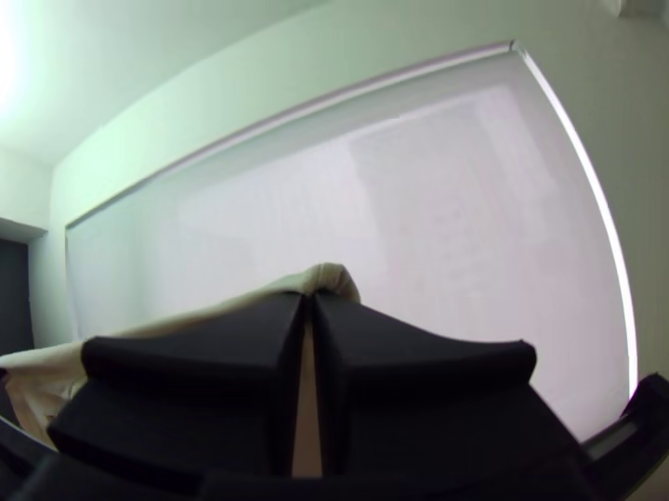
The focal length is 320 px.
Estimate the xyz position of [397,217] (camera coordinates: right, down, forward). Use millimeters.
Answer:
(145, -74, 726)

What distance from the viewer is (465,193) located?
69.4 cm

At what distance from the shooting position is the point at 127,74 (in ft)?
2.716

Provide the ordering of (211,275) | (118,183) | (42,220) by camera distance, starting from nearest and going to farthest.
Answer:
(211,275) → (118,183) → (42,220)

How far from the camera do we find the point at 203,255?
834 millimetres

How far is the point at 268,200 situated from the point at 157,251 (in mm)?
407

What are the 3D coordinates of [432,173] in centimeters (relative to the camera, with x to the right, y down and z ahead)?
(23.4, -17.8, 71.4)

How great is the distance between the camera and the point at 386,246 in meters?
0.725

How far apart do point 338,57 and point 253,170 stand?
16.02 inches

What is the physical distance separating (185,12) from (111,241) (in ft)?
2.693

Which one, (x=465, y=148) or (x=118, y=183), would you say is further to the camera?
(x=118, y=183)

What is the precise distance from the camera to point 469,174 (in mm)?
694

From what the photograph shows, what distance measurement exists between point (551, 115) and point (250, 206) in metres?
0.855

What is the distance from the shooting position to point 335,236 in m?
0.754

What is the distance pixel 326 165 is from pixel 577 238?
0.668m

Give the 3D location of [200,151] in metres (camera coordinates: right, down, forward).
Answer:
(-0.400, -0.290, 0.859)

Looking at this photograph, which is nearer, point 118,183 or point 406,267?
point 406,267

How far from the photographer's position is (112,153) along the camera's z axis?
0.978m

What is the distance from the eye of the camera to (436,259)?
69.8cm

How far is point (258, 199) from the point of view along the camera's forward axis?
2.651 ft

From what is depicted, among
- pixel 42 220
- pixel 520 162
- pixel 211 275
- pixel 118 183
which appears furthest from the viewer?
pixel 42 220

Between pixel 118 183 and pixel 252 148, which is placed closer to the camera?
pixel 252 148

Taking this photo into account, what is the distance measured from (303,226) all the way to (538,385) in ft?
2.338
